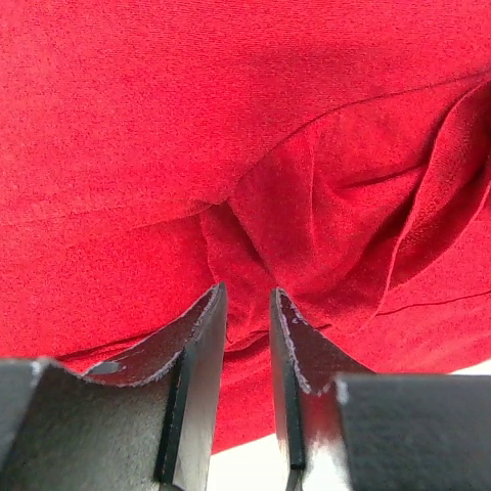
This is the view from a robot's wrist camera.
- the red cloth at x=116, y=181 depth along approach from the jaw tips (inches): 1.6
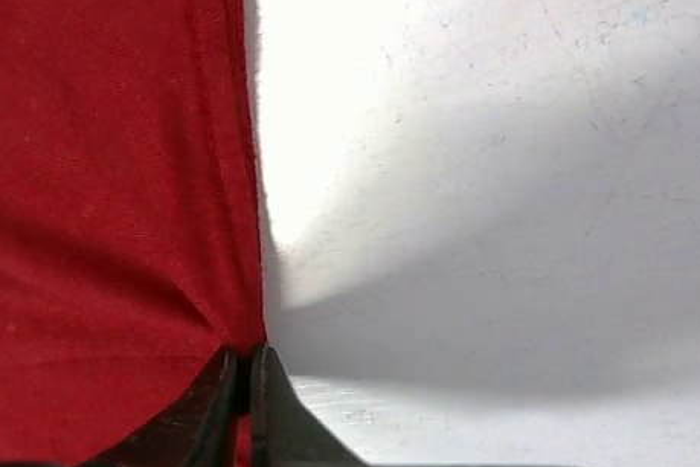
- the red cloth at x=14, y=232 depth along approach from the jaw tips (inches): 0.9
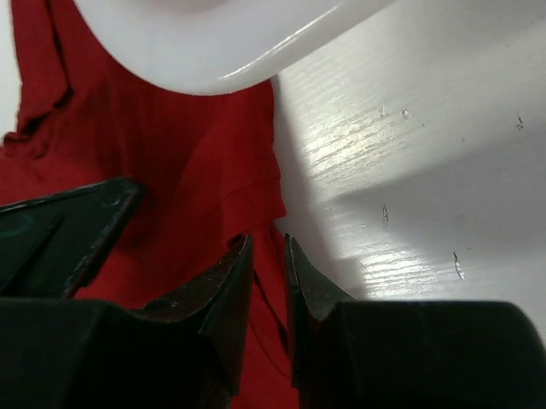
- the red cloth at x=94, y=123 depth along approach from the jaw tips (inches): 4.6
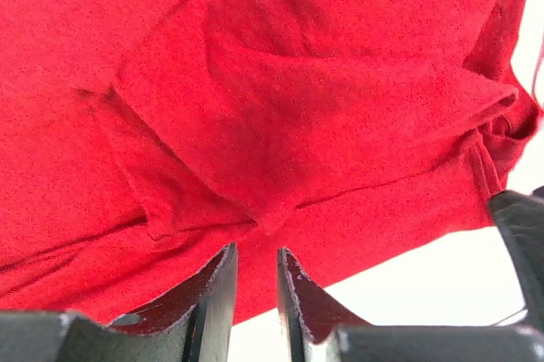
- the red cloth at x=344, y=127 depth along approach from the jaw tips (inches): 3.0
